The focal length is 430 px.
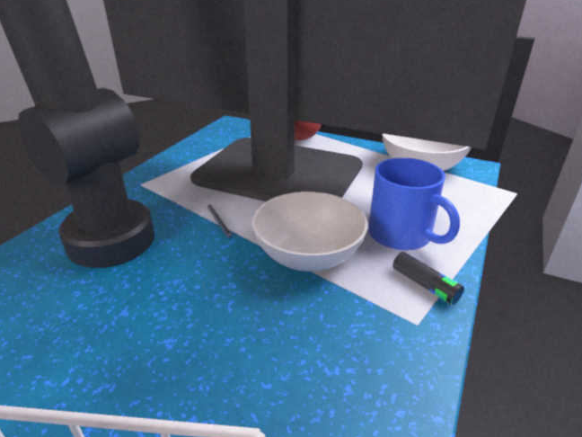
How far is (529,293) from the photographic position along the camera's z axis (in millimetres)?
1458

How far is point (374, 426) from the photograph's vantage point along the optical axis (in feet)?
1.010

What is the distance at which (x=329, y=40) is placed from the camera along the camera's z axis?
51.3 cm

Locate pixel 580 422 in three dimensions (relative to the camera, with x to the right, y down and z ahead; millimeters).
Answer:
(719, 505, 1068)

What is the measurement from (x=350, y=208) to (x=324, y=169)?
0.161 metres

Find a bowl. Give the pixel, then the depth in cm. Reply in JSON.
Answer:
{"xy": [309, 229], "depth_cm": 50.3}

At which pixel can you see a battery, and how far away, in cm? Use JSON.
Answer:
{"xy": [428, 278], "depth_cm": 41.7}

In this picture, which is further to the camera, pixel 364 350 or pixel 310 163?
pixel 310 163

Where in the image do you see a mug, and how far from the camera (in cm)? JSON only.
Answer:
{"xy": [409, 207], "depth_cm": 45.4}

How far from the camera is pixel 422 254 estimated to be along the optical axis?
47.7 cm

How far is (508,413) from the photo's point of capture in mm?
1087

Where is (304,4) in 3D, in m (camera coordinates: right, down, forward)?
(0.015, -0.248, 0.504)

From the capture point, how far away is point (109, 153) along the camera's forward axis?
41.4 centimetres

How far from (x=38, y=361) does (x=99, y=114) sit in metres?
0.223

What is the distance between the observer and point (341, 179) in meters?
0.604

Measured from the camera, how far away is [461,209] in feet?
1.830

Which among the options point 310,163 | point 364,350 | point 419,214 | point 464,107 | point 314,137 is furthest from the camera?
point 314,137

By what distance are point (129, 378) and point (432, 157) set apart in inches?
18.02

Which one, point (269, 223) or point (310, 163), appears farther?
point (310, 163)

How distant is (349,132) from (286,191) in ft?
1.906
